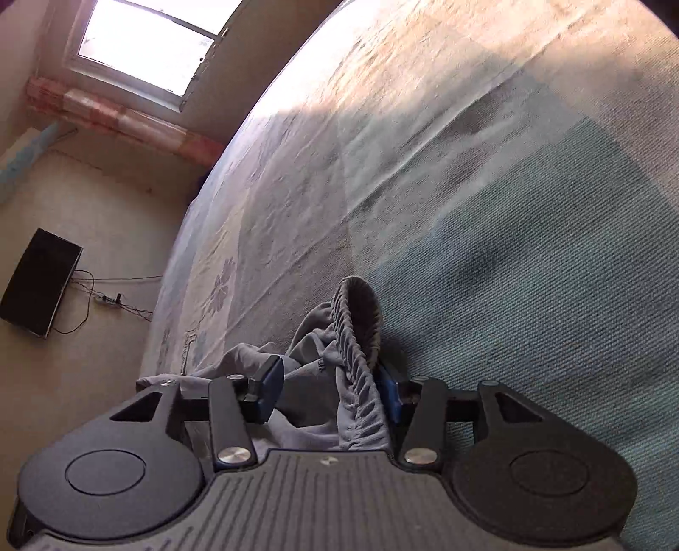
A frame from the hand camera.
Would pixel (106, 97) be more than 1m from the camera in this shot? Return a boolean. true
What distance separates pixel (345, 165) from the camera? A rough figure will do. 28cm
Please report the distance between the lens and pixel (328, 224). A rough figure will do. 26cm
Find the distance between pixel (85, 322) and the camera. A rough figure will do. 166cm
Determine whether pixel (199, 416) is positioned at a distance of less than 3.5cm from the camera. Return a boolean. false
